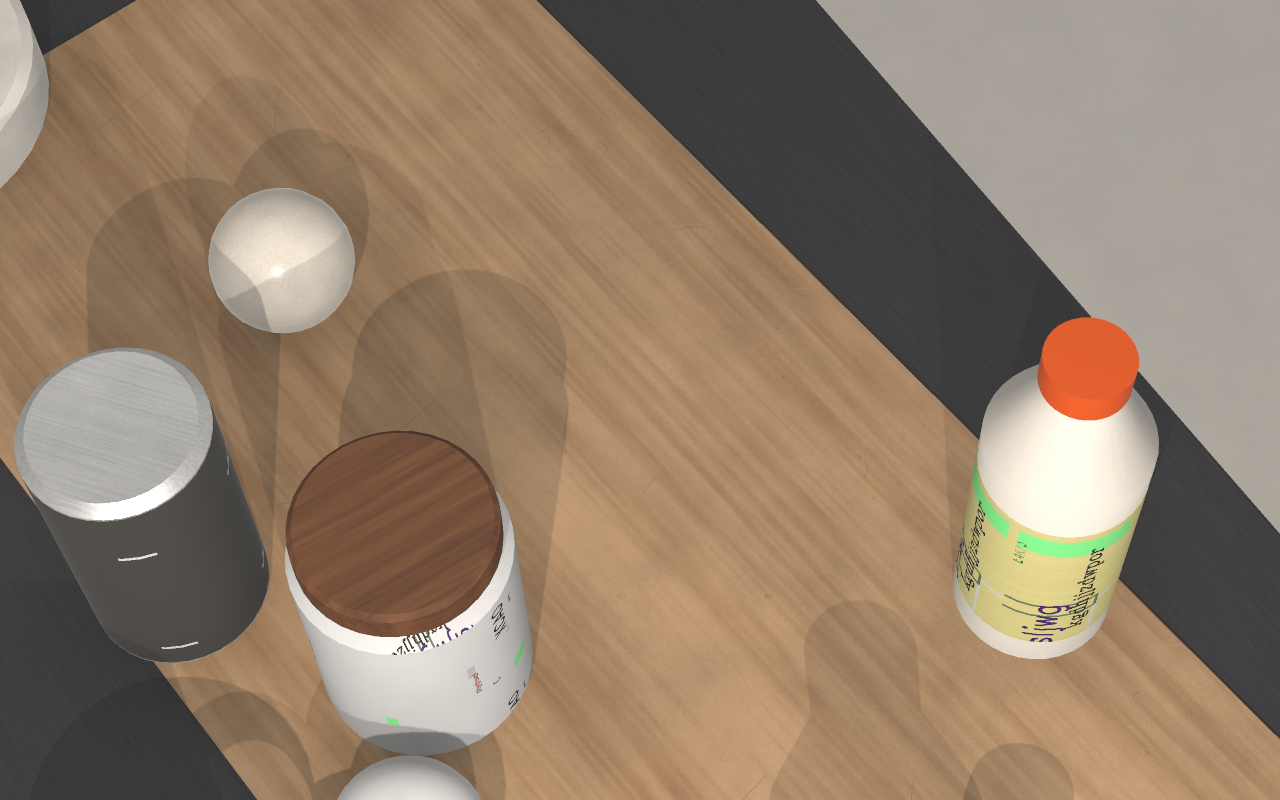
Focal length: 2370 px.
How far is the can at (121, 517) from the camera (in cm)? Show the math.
Actual span ≈ 6.4 cm
Edges: (60, 548), (232, 462)
Apparent span = sqrt((232 - 60)^2 + (548 - 462)^2) = 192 px
Distance from the camera = focal length * actual span / apparent span = 2370 * 6.4 / 192 = 79.0 cm
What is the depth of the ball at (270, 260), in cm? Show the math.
Actual span ≈ 5.6 cm
Edges: (208, 260), (354, 260)
Apparent span = 354 - 208 = 146 px
Distance from the camera = focal length * actual span / apparent span = 2370 * 5.6 / 146 = 90.9 cm
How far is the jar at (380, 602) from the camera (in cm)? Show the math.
Actual span ≈ 7.4 cm
Edges: (304, 628), (517, 557)
Apparent span = sqrt((517 - 304)^2 + (628 - 557)^2) = 225 px
Distance from the camera = focal length * actual span / apparent span = 2370 * 7.4 / 225 = 77.9 cm
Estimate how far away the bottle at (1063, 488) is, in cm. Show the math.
Actual span ≈ 5.6 cm
Edges: (974, 466), (1141, 508)
Apparent span = sqrt((1141 - 974)^2 + (508 - 466)^2) = 172 px
Distance from the camera = focal length * actual span / apparent span = 2370 * 5.6 / 172 = 77.2 cm
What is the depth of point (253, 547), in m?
0.857
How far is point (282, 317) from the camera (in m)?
0.912
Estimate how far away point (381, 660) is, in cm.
77.6
